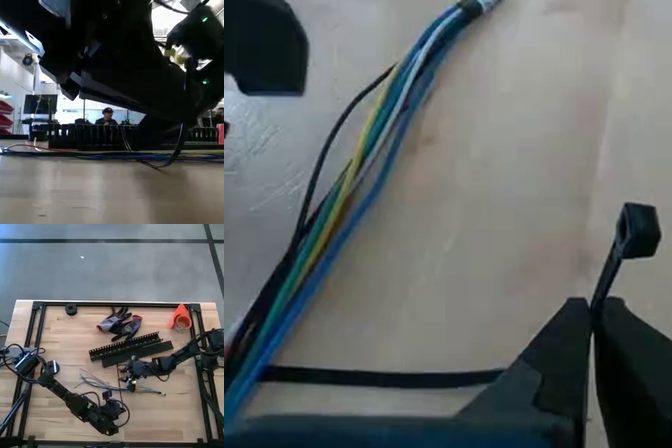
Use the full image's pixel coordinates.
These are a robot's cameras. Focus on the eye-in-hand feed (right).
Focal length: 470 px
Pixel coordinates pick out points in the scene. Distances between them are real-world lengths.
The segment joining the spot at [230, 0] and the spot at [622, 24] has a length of 7.7 inches.
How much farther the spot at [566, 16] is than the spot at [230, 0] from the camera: 5.4 inches.
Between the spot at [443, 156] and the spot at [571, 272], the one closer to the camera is the spot at [571, 272].
